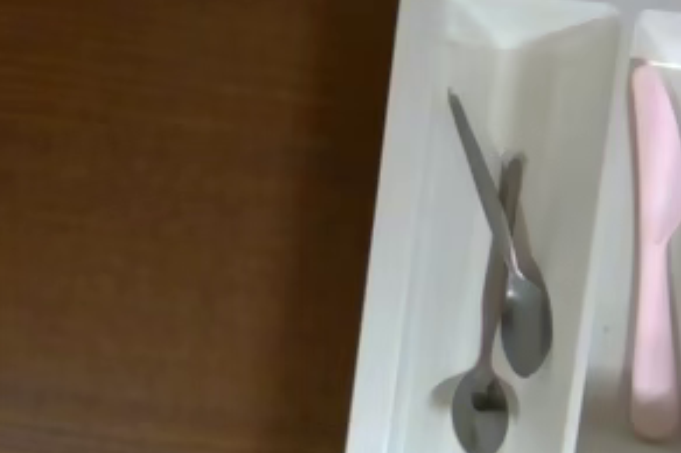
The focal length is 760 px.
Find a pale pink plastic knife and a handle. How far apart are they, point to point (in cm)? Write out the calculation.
Pale pink plastic knife: at (658, 141), depth ≈ 35.1 cm
Handle: at (654, 353), depth ≈ 35.7 cm
Offset across the image ≈ 10.0 cm
Depth offset = 35.7 − 35.1 = 0.6 cm
Distance = √(offset across the image² + depth offset²) = √(10.0² + 0.6²) = 10.0 cm
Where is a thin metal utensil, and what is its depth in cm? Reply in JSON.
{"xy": [479, 405], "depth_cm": 34.8}
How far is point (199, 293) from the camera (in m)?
0.36
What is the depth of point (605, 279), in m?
0.36
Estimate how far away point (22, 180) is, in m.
0.36
